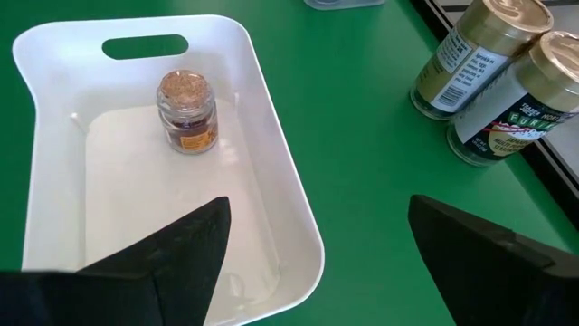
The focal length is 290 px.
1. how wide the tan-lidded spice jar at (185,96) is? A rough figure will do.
For the tan-lidded spice jar at (185,96), the width is 4 centimetres.
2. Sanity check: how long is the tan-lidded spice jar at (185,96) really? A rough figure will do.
Physically, the tan-lidded spice jar at (185,96) is about 6 centimetres in length.
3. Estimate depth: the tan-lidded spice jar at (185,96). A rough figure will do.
The estimated depth of the tan-lidded spice jar at (185,96) from the camera is 20 centimetres.
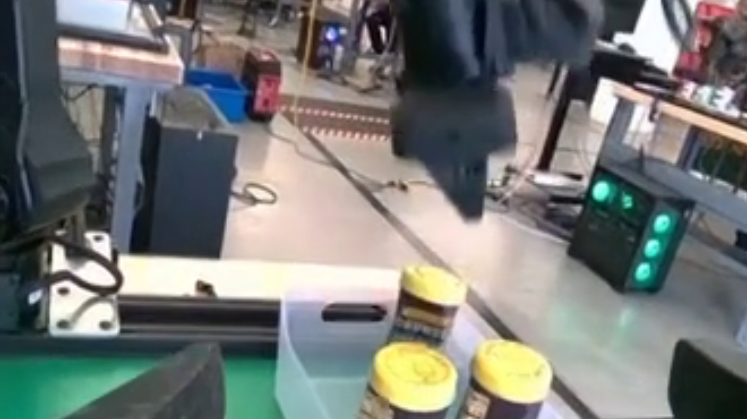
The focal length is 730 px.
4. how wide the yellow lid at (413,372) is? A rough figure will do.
For the yellow lid at (413,372), the width is 5 centimetres.
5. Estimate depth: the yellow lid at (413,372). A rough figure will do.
The estimated depth of the yellow lid at (413,372) from the camera is 42 centimetres.
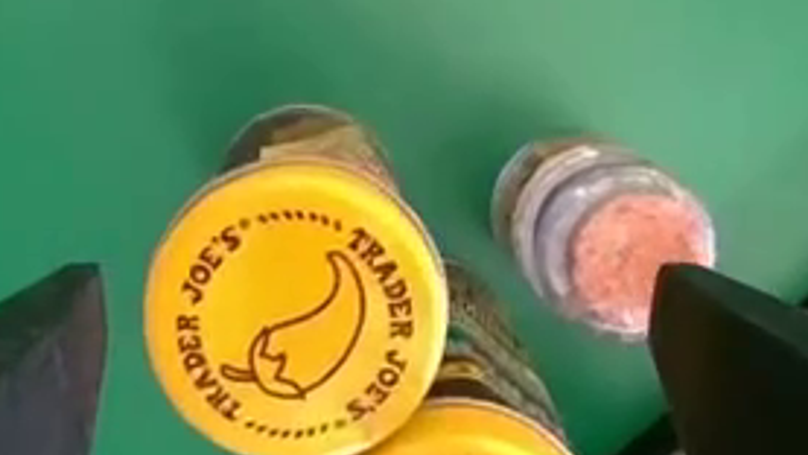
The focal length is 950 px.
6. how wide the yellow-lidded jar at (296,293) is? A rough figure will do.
For the yellow-lidded jar at (296,293), the width is 4 centimetres.
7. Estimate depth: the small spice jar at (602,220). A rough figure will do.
The estimated depth of the small spice jar at (602,220) from the camera is 20 centimetres.
